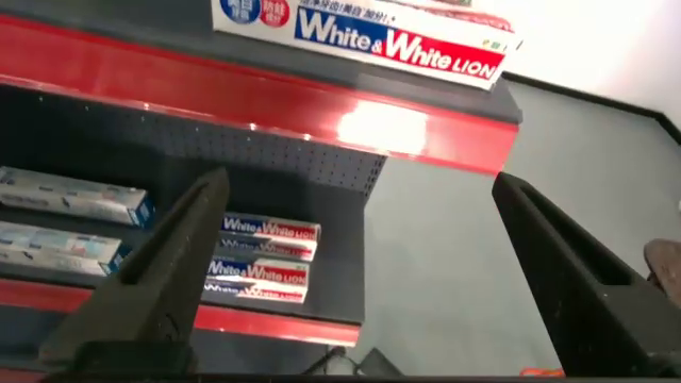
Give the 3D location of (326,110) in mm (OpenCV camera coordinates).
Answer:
(-8, -59, 259)

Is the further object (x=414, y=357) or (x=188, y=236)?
(x=414, y=357)

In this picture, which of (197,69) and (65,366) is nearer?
(65,366)

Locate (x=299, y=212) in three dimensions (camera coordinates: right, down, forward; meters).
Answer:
(-0.074, 0.046, 0.696)

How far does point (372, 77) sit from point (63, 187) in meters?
0.544

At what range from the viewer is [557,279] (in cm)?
8.8

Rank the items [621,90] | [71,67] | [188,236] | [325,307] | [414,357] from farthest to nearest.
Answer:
[621,90], [414,357], [325,307], [71,67], [188,236]

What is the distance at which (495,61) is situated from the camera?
283mm

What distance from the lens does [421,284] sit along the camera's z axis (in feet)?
4.487

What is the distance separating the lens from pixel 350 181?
2.492 feet

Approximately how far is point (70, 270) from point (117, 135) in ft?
0.941

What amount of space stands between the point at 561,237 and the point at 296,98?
0.199 metres

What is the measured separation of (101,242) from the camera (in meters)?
0.531

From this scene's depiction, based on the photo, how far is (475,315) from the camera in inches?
51.75

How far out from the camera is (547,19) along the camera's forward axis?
238.7cm

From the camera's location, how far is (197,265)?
0.318 ft

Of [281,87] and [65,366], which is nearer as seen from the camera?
[65,366]

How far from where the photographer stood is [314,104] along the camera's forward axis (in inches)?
10.06

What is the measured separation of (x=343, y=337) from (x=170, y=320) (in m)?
0.578

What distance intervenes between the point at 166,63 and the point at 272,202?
47.7cm

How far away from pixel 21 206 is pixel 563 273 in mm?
738

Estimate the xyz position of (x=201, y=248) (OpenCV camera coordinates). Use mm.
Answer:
(-39, 17, 99)

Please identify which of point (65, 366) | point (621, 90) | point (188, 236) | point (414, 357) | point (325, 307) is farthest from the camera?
point (621, 90)
